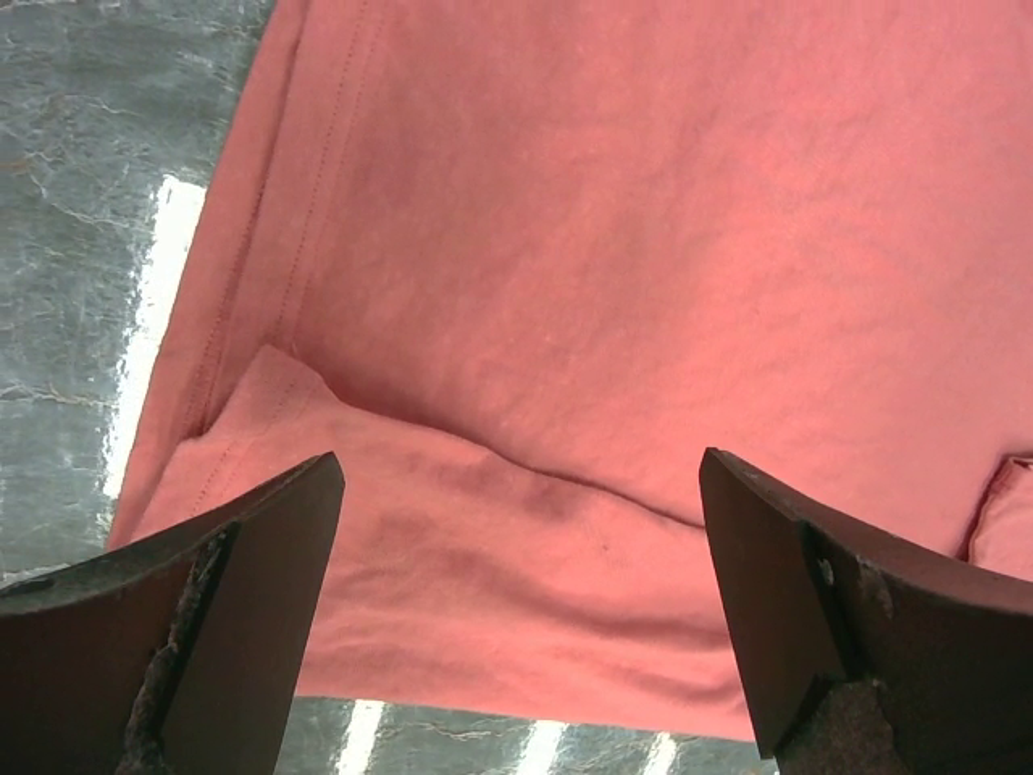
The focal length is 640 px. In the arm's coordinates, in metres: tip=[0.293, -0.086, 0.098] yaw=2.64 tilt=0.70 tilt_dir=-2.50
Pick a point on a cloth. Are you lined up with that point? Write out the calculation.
Cloth: pixel (528, 251)
Spot straight below the gripper: (439, 384)
Gap right in the picture: about 0.034 m
Gap up in the picture: about 0.047 m
Picture right, in the arm's axes = (cos(yaw), sin(yaw)) = (cos(2.64), sin(2.64)) = (-0.877, 0.481)
Picture up, in the arm's axes = (-sin(yaw), cos(yaw)) = (-0.481, -0.877)
Move = gap right * picture right + gap up * picture up = 0.034 * (-0.877, 0.481) + 0.047 * (-0.481, -0.877) = (-0.052, -0.025) m
Target = tip + move = (0.293, -0.086) + (-0.052, -0.025) = (0.241, -0.111) m
Length of the move = sqrt((-0.052)^2 + (-0.025)^2) = 0.058 m
Lined up (within 0.02 m)? 0.058 >= 0.02, so no
